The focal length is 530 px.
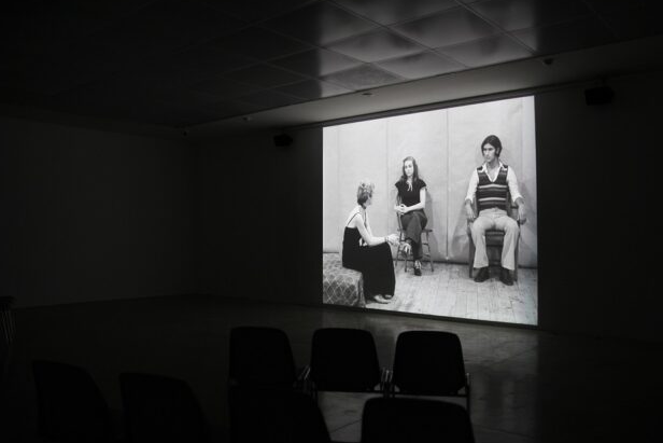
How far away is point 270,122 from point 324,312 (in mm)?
3422

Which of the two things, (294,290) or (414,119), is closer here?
(414,119)

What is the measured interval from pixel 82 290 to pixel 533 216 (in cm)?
786

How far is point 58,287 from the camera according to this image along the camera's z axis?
957 centimetres

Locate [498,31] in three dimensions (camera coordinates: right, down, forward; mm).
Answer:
(1588, -1797, 5031)

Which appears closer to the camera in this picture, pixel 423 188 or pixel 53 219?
pixel 423 188

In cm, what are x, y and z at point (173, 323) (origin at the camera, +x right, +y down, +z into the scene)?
(-221, 143, 758)

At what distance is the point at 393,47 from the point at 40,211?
7019 mm

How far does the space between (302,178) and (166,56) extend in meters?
4.22

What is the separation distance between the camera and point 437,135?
26.0 ft

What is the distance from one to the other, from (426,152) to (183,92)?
3.57 m

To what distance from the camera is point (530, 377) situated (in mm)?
4632

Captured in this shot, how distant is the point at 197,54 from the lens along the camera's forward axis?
574cm

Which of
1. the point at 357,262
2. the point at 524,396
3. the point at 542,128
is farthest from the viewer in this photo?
the point at 357,262

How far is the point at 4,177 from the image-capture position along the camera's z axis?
353 inches

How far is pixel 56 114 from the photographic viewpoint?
8827 mm

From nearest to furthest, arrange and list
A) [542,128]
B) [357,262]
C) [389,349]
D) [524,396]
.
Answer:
1. [524,396]
2. [389,349]
3. [542,128]
4. [357,262]

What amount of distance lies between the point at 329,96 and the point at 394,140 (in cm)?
146

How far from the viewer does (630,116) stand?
6.37 meters

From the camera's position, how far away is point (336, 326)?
7.24 m

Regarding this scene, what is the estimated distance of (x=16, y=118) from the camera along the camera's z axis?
9118mm

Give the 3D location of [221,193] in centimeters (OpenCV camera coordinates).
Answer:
(-226, -57, 1110)

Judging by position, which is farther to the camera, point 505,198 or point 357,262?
point 357,262
